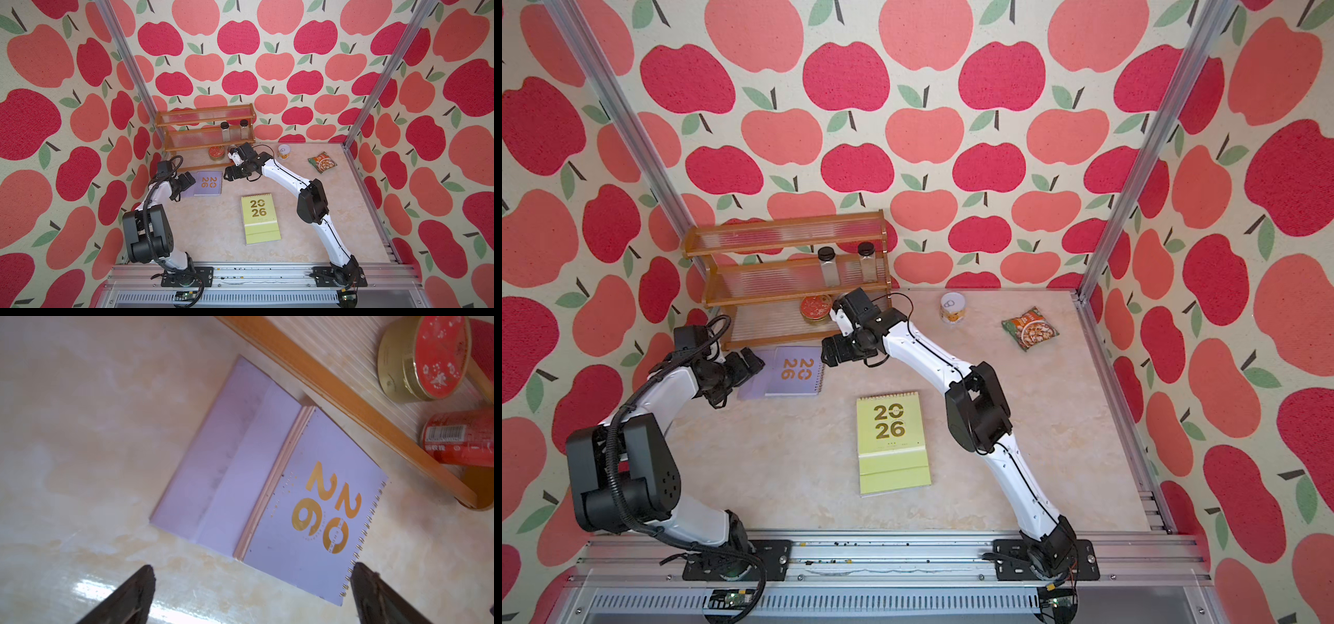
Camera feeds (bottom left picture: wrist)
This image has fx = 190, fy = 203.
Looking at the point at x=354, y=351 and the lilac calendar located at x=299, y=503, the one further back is the point at x=354, y=351.
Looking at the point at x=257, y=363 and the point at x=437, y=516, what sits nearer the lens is the point at x=257, y=363.
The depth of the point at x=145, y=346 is 14.5 centimetres.
